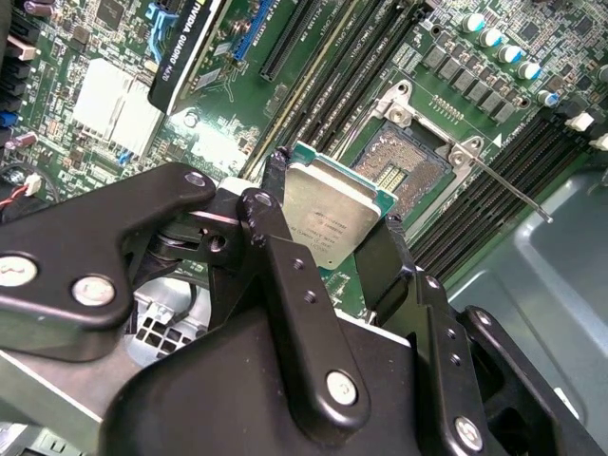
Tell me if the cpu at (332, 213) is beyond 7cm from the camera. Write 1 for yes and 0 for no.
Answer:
1
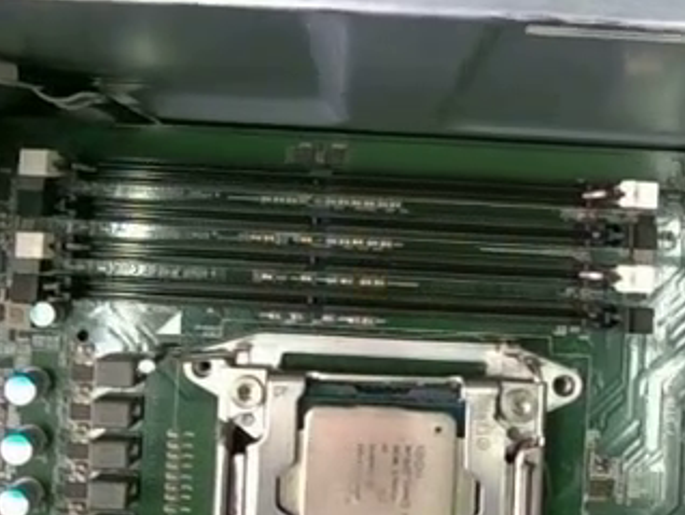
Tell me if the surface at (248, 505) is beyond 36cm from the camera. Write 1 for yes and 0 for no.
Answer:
0
